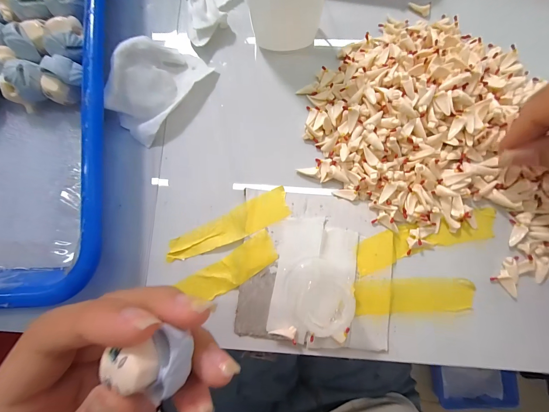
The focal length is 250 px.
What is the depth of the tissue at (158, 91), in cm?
16.4
